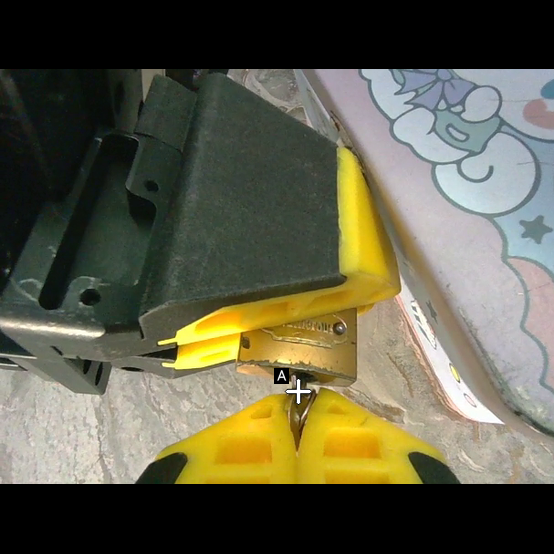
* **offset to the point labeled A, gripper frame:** 0 mm to the right / 9 mm up / 1 mm back
